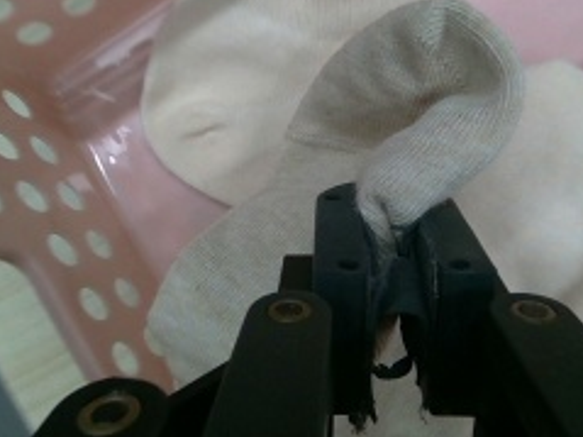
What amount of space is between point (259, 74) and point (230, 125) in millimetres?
17

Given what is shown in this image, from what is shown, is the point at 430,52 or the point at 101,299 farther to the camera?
the point at 101,299

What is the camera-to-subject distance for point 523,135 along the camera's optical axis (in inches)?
5.09

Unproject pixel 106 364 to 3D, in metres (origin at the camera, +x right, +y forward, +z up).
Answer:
(-0.041, 0.122, -0.032)

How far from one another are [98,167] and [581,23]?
0.497 feet

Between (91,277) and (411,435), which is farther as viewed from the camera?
(91,277)

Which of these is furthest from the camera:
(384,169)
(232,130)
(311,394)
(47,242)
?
(232,130)

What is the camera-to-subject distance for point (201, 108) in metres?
0.16

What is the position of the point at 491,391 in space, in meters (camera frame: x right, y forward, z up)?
(0.028, 0.073, -0.024)

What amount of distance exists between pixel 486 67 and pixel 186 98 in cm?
9.4

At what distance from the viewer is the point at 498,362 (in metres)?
0.07

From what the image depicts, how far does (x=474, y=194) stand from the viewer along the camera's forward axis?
12.4cm

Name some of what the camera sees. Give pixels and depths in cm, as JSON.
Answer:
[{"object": "cream sock", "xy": [435, 93], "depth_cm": 10.3}]

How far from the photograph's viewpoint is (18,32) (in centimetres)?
14.5

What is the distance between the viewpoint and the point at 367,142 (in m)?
0.12

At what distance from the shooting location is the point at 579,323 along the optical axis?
0.224 feet

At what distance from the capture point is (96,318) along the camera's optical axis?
0.13m

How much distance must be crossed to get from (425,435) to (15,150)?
0.12 meters
